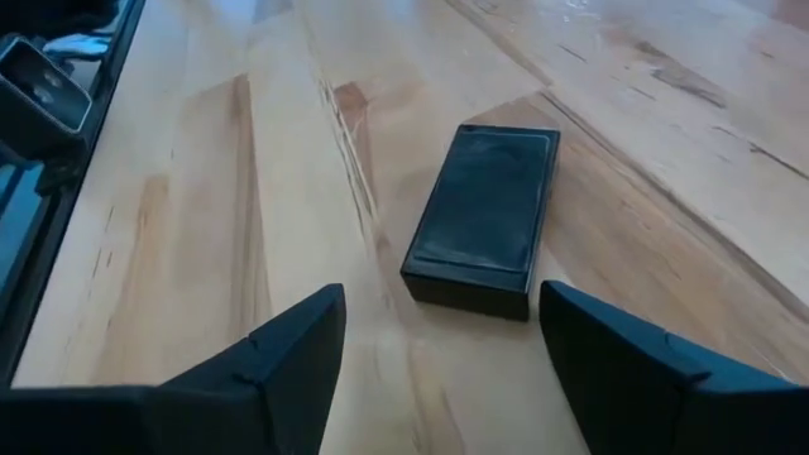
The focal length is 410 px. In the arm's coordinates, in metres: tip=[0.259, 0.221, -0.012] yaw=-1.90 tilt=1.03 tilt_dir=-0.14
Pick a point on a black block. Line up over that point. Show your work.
Black block: pixel (468, 267)
Spot straight below the gripper: (453, 297)
Gap right in the image: about 0.006 m
Gap up in the image: about 0.003 m
Image right, in the arm's axes = (cos(yaw), sin(yaw)) = (cos(-1.90), sin(-1.90)) = (-0.323, -0.946)
Image up, in the arm's axes = (-sin(yaw), cos(yaw)) = (0.946, -0.323)
Move = gap right * image right + gap up * image up = 0.006 * (-0.323, -0.946) + 0.003 * (0.946, -0.323) = (0.001, -0.007) m
Goal = tip + move = (0.259, 0.221) + (0.001, -0.007) = (0.260, 0.214) m
Distance to move = sqrt(0.001^2 + (-0.007)^2) = 0.007 m
Lined up already (within 0.02 m)? 0.007 < 0.02, so yes
